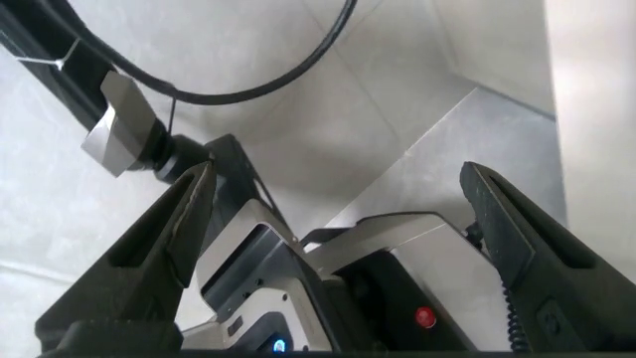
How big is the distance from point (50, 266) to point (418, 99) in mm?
928

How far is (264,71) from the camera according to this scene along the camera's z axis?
66.0 cm

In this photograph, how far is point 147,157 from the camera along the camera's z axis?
1.516 ft

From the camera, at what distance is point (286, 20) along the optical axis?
24.17 inches

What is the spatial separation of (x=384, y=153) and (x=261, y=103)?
375mm

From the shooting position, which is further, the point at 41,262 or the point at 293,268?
the point at 41,262

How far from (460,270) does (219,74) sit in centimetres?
54.8

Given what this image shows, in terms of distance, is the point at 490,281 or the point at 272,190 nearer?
the point at 490,281

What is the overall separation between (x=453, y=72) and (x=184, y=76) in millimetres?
628

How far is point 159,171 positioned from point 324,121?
40.8 centimetres

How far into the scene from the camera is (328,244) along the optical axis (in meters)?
0.62

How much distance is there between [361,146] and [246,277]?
54.4cm

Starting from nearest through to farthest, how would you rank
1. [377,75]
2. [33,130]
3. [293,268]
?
1. [293,268]
2. [33,130]
3. [377,75]

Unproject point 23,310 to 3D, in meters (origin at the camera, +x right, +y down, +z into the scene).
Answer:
(-0.662, 0.300, 0.732)

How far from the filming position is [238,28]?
1.959 feet

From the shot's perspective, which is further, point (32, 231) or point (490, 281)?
point (32, 231)

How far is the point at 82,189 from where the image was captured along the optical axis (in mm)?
624

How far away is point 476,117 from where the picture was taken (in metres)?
0.81

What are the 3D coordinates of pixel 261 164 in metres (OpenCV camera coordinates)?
(-0.130, -0.034, 0.788)

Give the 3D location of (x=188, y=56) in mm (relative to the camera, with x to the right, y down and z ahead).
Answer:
(-236, -227, 599)

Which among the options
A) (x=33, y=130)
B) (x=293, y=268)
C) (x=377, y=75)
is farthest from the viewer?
(x=377, y=75)

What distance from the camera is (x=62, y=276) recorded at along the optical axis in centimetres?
72.1

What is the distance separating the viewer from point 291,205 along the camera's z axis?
0.90 metres
